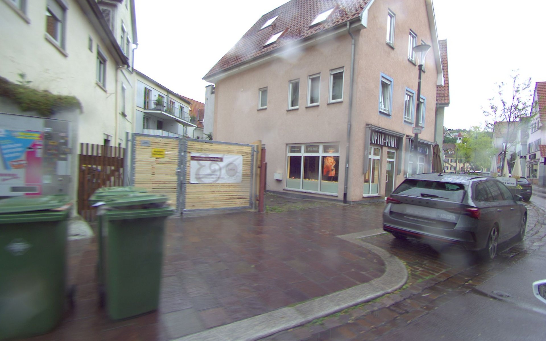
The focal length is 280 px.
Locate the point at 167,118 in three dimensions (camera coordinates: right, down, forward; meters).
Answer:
(-12.48, -5.97, 32.37)

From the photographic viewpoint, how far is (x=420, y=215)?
16.2ft

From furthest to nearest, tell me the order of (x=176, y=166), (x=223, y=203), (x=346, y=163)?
(x=346, y=163) → (x=223, y=203) → (x=176, y=166)

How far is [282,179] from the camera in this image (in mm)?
13029

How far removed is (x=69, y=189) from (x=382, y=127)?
10.5 meters

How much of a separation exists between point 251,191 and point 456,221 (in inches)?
204

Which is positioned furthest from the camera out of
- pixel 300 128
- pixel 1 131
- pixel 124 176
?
pixel 300 128

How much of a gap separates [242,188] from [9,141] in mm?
4974

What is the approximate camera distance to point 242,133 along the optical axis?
1527 centimetres

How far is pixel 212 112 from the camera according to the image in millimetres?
20105

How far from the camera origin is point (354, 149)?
10501 mm

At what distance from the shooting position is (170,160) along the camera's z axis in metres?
6.82

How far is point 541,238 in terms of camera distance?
6.78m

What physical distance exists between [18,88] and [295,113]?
31.2 ft

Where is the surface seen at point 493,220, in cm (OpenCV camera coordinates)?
(391, 83, 502)

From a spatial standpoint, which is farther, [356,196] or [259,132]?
[259,132]

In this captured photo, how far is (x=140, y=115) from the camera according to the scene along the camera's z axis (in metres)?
28.0

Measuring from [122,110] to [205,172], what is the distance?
9959 mm

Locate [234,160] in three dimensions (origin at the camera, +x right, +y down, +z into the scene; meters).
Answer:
(-1.13, -0.32, 7.83)

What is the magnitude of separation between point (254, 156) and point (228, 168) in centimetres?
94

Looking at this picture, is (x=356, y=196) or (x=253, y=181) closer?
(x=253, y=181)

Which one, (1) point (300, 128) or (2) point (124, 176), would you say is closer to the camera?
(2) point (124, 176)

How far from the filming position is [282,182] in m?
13.0
